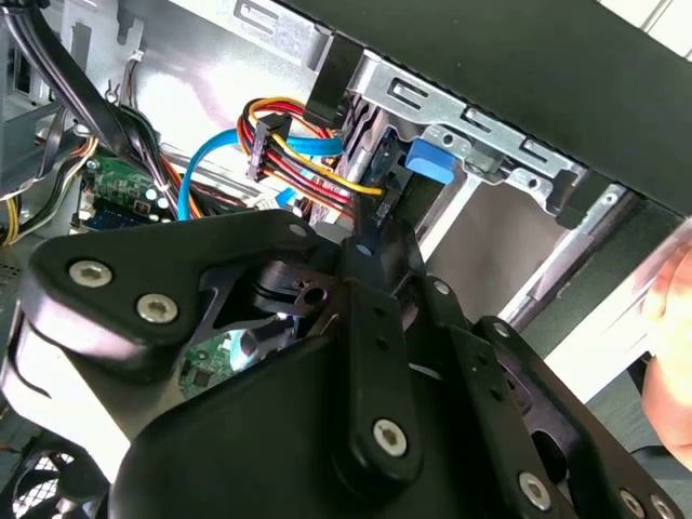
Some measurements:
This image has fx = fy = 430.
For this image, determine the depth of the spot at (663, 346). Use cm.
approx. 36.7 centimeters
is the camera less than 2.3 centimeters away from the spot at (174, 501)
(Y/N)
N
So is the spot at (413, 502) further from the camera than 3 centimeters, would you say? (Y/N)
Y
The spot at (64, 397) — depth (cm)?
approx. 7.1 centimeters
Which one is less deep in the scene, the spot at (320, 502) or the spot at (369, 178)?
the spot at (320, 502)
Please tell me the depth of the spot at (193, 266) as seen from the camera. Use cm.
approx. 8.3 centimeters
